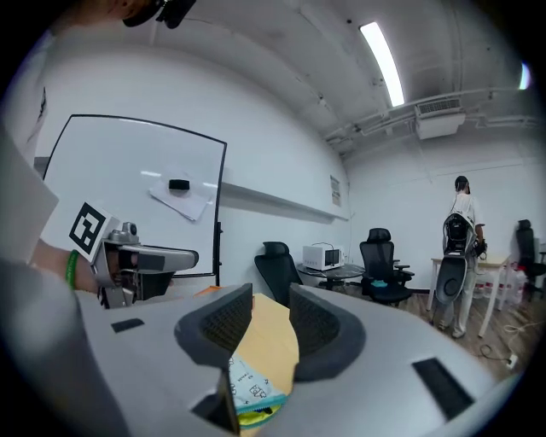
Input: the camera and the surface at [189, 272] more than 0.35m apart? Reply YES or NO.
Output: YES.
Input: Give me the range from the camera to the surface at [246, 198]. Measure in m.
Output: Its depth is about 1.225m.
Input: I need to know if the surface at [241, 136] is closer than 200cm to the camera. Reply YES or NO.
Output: YES.
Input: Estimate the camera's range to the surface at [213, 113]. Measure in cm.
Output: 88.2cm or so.
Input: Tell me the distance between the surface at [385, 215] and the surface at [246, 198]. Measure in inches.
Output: The distance is about 101.2in.
